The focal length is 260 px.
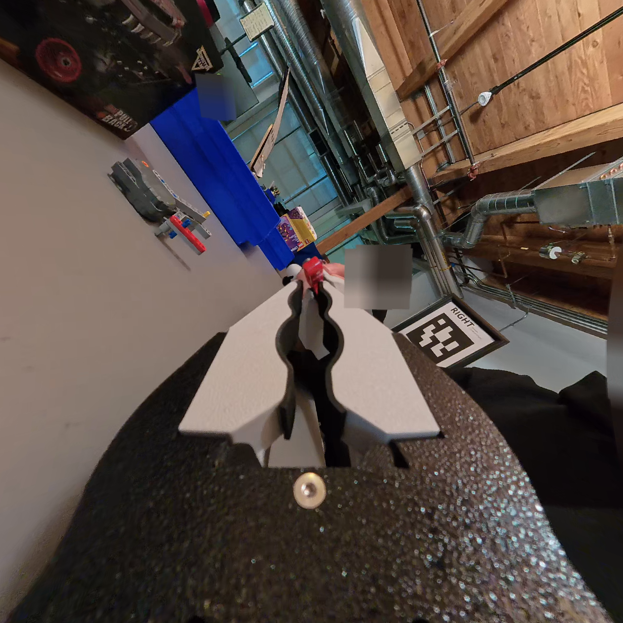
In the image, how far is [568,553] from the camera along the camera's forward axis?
20.8 cm

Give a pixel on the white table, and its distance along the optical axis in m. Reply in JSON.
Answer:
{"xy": [84, 303], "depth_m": 0.129}

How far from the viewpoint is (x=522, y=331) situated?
124.28 inches

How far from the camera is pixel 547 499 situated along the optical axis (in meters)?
0.24

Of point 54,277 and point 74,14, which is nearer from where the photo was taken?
point 54,277

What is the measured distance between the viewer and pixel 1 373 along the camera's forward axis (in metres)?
0.09

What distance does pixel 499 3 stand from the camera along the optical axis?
6.975 ft

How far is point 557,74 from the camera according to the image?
2211 millimetres

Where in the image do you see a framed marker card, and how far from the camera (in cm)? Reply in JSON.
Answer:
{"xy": [448, 334], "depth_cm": 86.3}

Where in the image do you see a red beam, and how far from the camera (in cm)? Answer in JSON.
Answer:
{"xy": [188, 236], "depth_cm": 23.9}

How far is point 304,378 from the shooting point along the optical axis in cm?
39.0

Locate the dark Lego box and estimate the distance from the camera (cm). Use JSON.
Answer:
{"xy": [101, 50], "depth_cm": 20.7}

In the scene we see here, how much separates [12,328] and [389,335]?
0.14m

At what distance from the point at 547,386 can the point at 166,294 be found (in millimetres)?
3375

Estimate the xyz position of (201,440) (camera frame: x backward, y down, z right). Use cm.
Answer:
(-6.3, 3.1, -2.6)

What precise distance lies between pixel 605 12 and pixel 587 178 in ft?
3.90

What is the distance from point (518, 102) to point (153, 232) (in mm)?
3826

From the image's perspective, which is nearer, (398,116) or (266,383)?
(266,383)

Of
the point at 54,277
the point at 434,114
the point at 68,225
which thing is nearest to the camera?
the point at 54,277

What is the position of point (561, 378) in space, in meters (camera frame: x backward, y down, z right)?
(-2.487, 0.634, 2.382)

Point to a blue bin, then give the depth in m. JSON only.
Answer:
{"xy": [215, 175], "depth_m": 0.480}

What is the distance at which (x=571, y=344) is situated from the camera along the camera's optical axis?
8.871 feet
